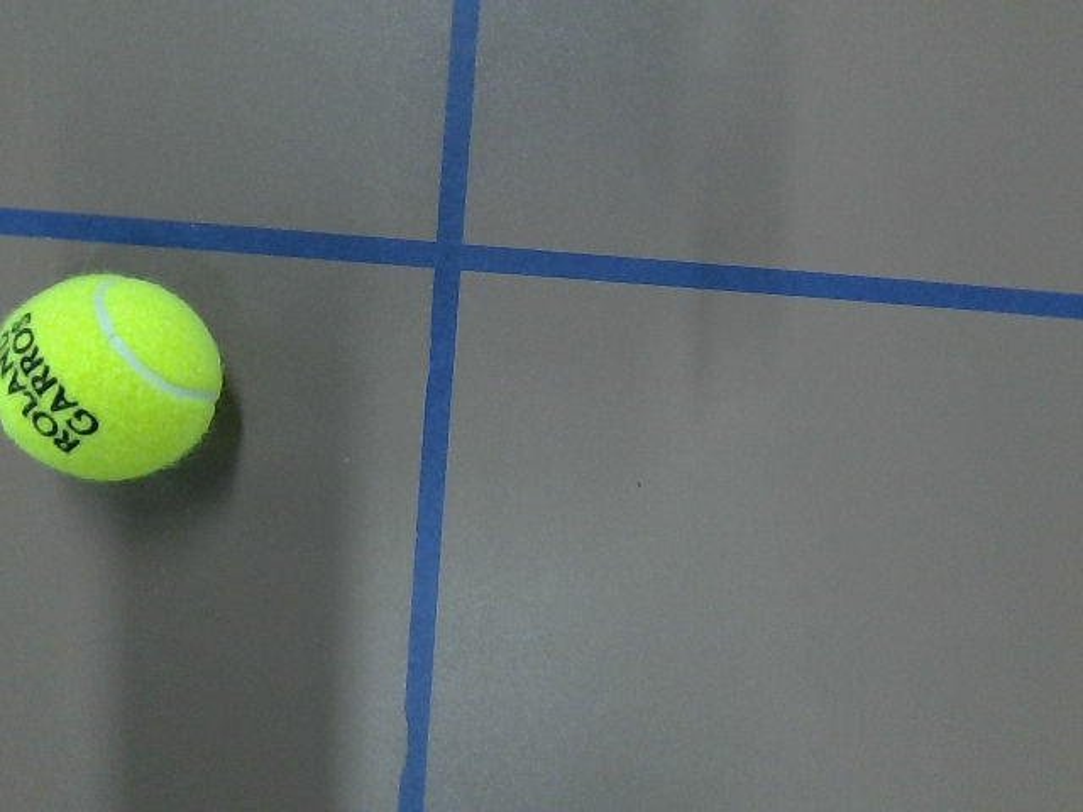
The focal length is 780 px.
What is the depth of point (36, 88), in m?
0.289
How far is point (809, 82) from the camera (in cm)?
30.8
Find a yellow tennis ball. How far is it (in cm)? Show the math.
Position in the image: (110, 364)
Opposite edges: (110, 274), (110, 479)
Size in pixels = 479 − 274 = 205 px
Real size ≈ 6.7 cm
Depth = focal length × real size / size in pixels = 780 × 6.7 / 205 = 25.5 cm
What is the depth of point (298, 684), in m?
0.310
